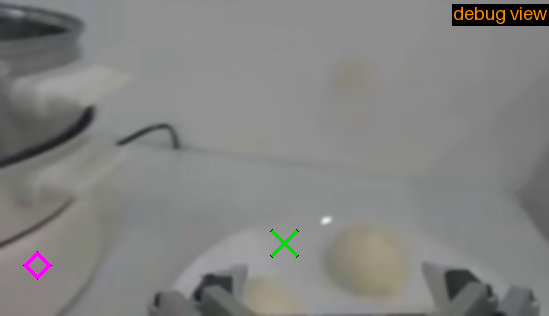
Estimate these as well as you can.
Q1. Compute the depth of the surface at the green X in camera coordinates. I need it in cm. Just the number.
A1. 47.1

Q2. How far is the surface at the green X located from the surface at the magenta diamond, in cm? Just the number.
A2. 22.7

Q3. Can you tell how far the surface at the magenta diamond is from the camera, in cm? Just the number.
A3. 33.3

